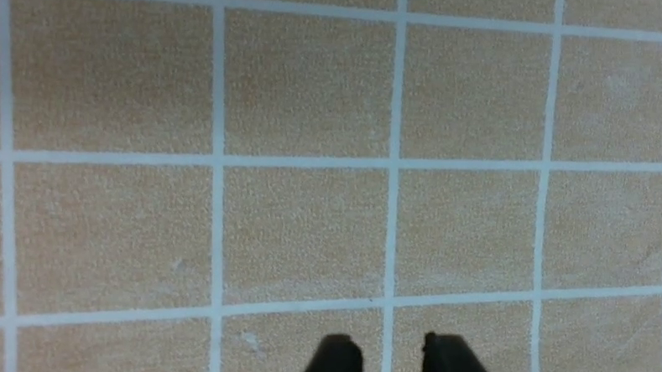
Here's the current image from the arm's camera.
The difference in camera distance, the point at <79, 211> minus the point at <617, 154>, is -1.7 inches.
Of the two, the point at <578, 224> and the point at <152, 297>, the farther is the point at <578, 224>.
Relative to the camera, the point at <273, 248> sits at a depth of 8.1 inches.
